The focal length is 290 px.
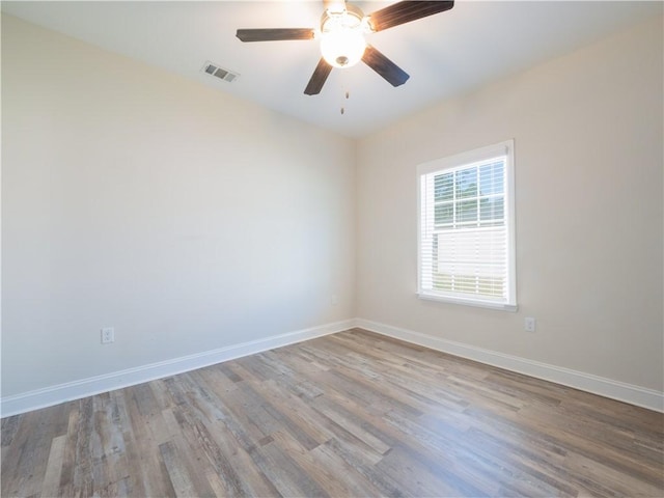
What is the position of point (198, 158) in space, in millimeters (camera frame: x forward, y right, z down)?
(2797, -1306, -890)

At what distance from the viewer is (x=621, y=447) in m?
1.61

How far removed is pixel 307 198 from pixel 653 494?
345cm

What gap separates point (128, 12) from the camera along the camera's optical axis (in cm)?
201

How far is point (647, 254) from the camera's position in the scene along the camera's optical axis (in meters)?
2.04

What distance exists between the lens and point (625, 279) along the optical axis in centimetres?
212

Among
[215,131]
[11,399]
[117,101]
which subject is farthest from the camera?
[215,131]

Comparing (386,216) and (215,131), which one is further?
(386,216)

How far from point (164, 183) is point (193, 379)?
1.78 meters

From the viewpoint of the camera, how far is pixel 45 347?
2.09 meters

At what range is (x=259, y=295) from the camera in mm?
3205

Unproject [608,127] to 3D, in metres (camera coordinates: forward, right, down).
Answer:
(2.19, 2.12, -0.93)

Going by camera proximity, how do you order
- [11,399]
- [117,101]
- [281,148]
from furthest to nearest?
1. [281,148]
2. [117,101]
3. [11,399]

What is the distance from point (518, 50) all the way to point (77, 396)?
14.5 feet

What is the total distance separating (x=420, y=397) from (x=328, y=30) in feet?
8.52

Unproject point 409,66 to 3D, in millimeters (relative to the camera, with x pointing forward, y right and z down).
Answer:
(2555, 692, -1630)

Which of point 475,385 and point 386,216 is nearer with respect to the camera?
point 475,385

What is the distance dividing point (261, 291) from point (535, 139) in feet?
10.0

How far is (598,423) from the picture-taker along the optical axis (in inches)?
71.8

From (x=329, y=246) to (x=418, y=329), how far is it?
1544mm

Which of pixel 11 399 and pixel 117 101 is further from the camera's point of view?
pixel 117 101

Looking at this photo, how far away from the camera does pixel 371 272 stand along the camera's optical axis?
4000mm

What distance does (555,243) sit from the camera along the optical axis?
2.43 metres
